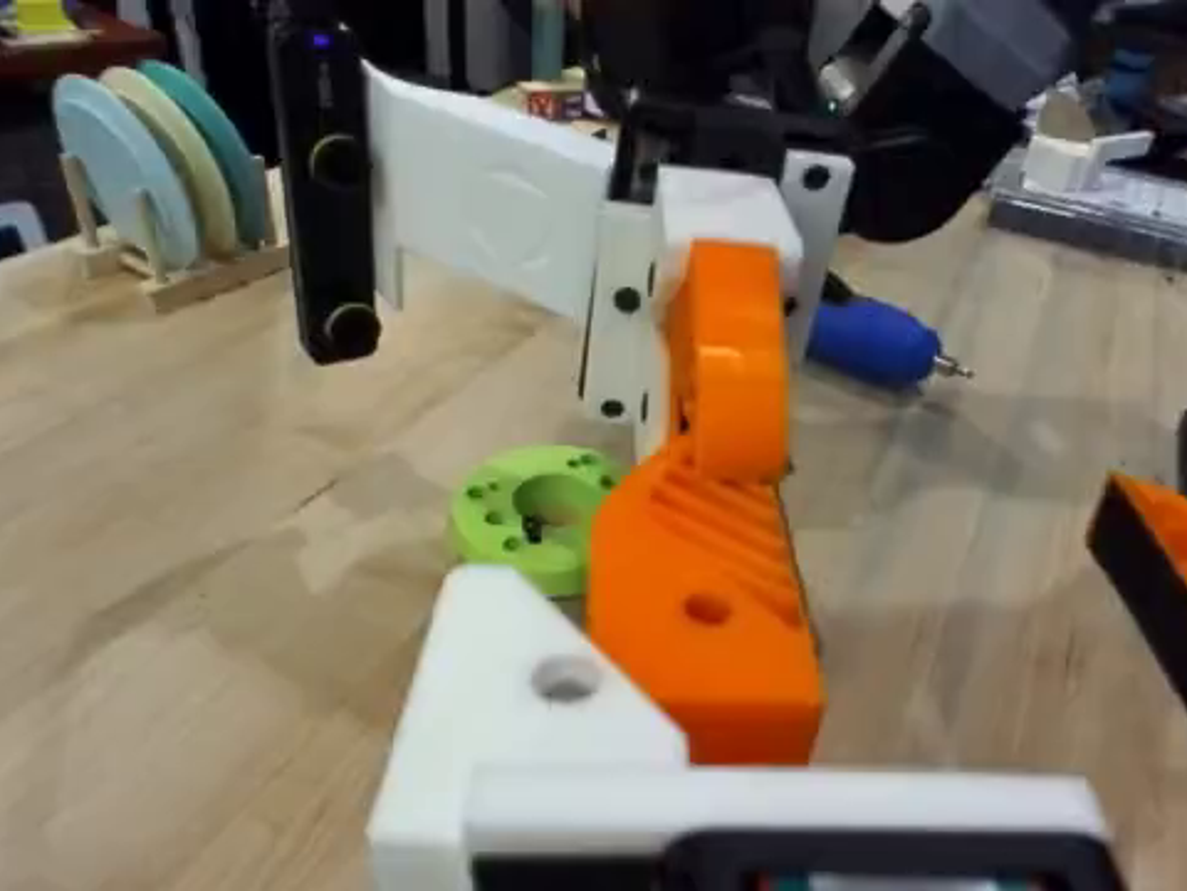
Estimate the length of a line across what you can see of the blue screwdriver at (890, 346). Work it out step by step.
True span ≈ 4.6 cm
Opposite edges: (873, 383), (907, 312)
Apparent span = √((907 - 873)² + (383 - 312)²) = 79 px
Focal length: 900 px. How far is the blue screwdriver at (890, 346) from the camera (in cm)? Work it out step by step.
Depth = focal length · true span / apparent span = 900 · 4.6 / 79 = 52.4 cm
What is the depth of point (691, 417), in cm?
19.4
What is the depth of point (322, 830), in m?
0.29
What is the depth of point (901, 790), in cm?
10.4
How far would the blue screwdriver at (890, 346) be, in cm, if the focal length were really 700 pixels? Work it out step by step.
Depth = focal length · true span / apparent span = 700 · 4.6 / 79 = 40.8 cm
